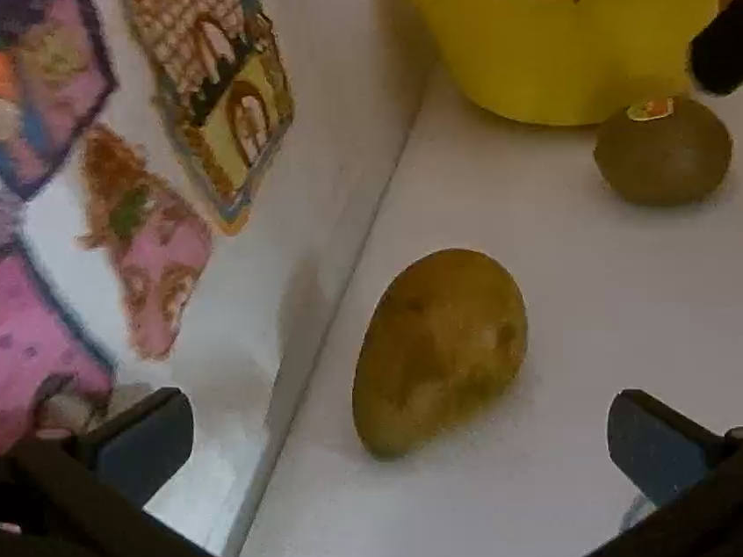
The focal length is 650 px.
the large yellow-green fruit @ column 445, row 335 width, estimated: 6.2 cm
